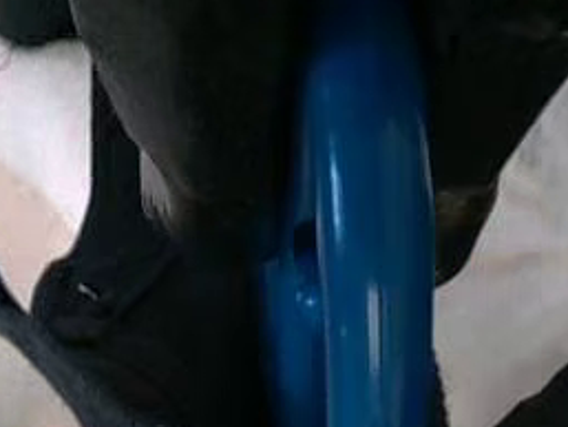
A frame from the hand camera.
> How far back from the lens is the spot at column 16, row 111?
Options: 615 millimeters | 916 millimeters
615 millimeters
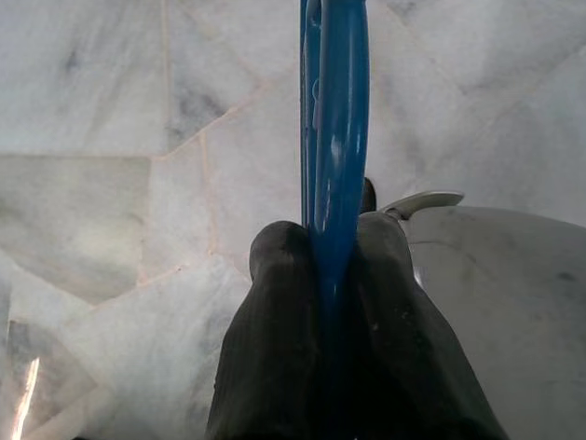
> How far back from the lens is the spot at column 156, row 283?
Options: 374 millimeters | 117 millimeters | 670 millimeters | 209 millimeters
670 millimeters
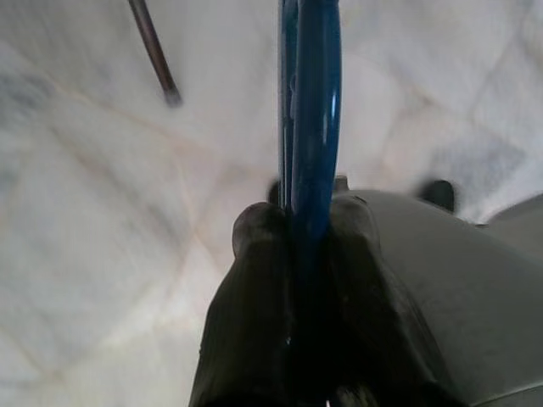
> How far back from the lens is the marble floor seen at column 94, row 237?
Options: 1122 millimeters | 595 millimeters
595 millimeters
